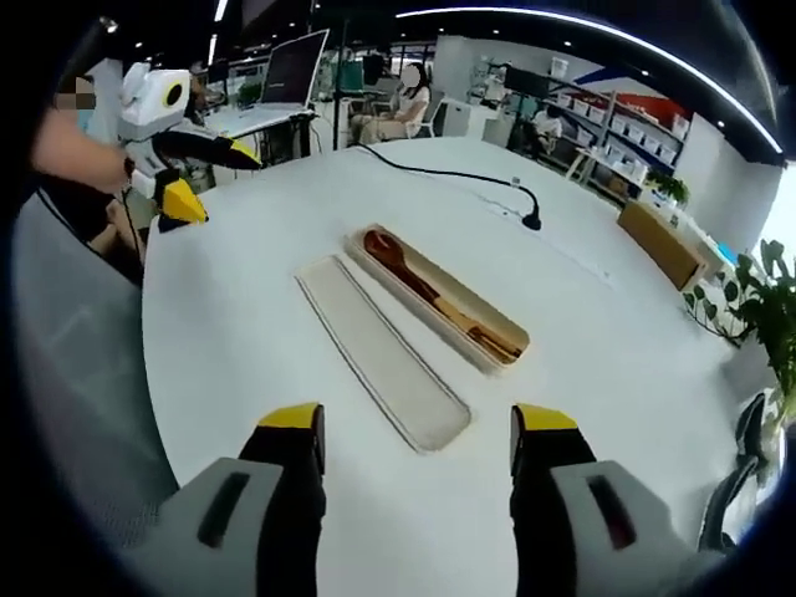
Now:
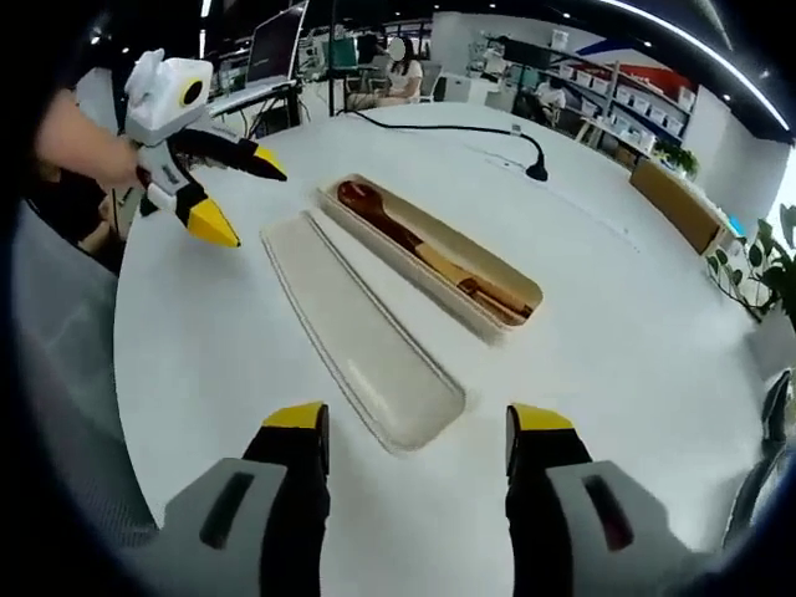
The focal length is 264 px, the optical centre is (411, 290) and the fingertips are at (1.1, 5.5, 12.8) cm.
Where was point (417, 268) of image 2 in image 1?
[434, 315]
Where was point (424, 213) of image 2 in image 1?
[440, 269]
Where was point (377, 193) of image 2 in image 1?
[398, 246]
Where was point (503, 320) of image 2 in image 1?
[499, 359]
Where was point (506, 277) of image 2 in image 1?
[503, 326]
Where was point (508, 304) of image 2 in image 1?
[503, 346]
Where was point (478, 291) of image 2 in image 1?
[481, 336]
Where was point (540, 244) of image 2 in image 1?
[531, 293]
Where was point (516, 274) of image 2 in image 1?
[511, 323]
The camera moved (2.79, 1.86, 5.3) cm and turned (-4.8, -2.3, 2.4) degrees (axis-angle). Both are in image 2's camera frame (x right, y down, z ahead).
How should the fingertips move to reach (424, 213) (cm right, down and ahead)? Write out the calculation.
Match in image 1: (440, 269)
Lens distortion: small
Without the rotation = (440, 269) rotated by (4.8, 2.3, -2.4) degrees = (450, 245)
Disparity in y = 245 - 213 = 32 px
Pixels from centre = 245 - 290 = -45 px
Depth = (focal length * move down - pixels from centre * move ahead) / disparity = (264 * 1.86 - (-45) * 5.3) / 32 = (491.04 - (-238.5)) / 32 = 729.54 / 32 = 22.8 cm
Right of the camera ~ 1.2 cm
Down from the camera ~ -6.9 cm
Offset = (right, down, depth) - fingertips = (1.2, -6.9, 22.8) - (1.1, 5.5, 12.8) = (0.1, -12.4, 10.0) cm
Between the fingers? no
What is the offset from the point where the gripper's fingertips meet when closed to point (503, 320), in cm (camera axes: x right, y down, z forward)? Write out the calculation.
Match in image 1: (499, 359)
Lens distortion: too large to triangulate
Depth by eye ~ 15.7 cm
Right of the camera ~ 5.7 cm
Down from the camera ~ 1.8 cm
Offset = (right, down, depth) - fingertips = (5.7, 1.8, 15.7) - (1.1, 5.5, 12.8) = (4.6, -3.7, 2.9) cm
Between the fingers? no
